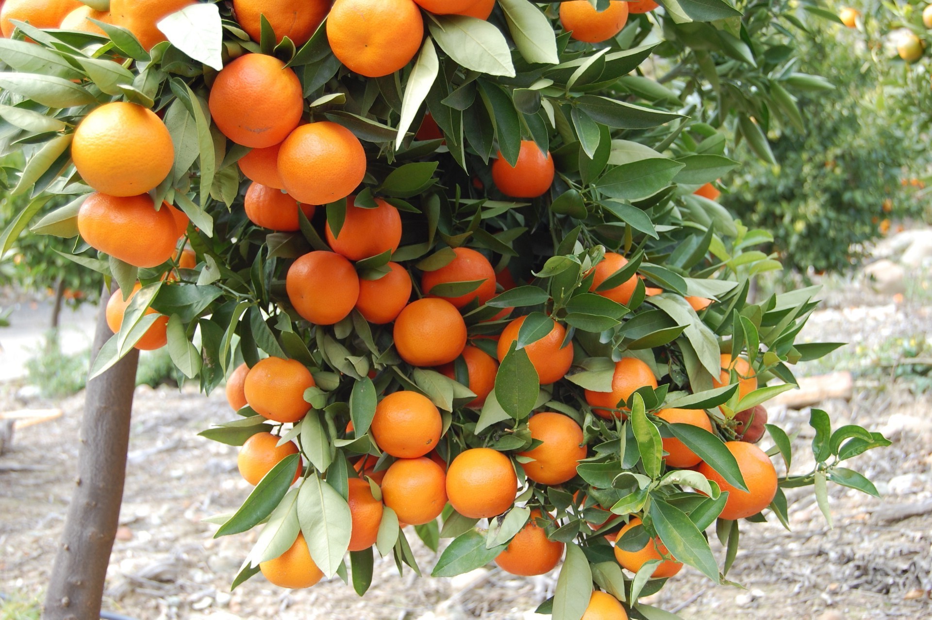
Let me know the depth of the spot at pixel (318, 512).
78.6 centimeters
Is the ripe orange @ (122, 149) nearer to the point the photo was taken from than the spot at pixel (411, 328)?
yes
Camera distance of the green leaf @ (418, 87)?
63.2 centimeters
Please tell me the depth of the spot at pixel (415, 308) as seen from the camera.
82.4 centimeters
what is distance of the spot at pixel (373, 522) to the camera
82.2 centimeters
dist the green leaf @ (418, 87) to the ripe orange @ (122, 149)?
19.9 centimeters
